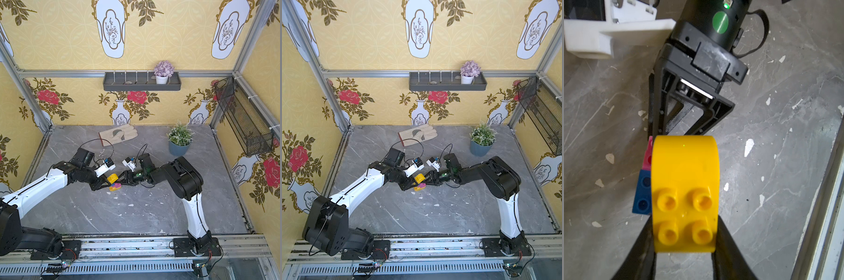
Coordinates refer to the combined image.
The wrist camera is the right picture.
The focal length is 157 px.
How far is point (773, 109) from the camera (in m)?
0.245
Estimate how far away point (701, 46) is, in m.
0.119
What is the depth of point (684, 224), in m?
0.073
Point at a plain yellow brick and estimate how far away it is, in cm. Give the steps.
Pixel: (685, 169)
Edge pixels: (651, 194), (719, 194)
Size in pixels = 719 − 651 = 68 px
True size ≈ 3.2 cm
Depth = focal length × true size ÷ size in pixels = 157 × 3.2 ÷ 68 = 7.4 cm
